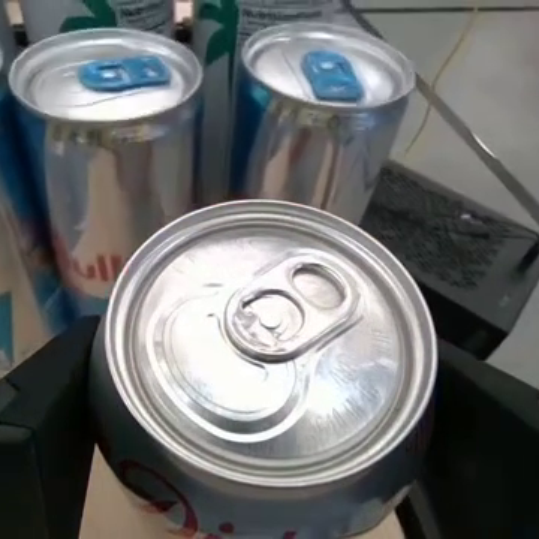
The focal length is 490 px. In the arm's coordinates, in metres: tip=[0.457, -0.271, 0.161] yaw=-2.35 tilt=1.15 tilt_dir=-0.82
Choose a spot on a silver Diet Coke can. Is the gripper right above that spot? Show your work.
Silver Diet Coke can: at (265, 337)
Where the gripper would land: (261, 353)
Gap right in the image ≈ -0.004 m
Gap up in the image ≈ -0.014 m, ignoring height (the point only appears above the landing spot because of the viewpoint)
Image right, in the arm's axes = (cos(yaw), sin(yaw)) = (cos(-2.35), sin(-2.35)) = (-0.703, -0.711)
Image up, in the arm's axes = (-sin(yaw), cos(yaw)) = (0.711, -0.703)
Move = gap right * image right + gap up * image up = -0.004 * (-0.703, -0.711) + (-0.014) * (0.711, -0.703) = (-0.007, 0.013) m
Target = tip + move = (0.457, -0.271) + (-0.007, 0.013) = (0.450, -0.258) m
Distance to move = sqrt((-0.007)^2 + 0.013^2) = 0.015 m
Lined up (within 0.02 m)? 0.015 < 0.02, so yes
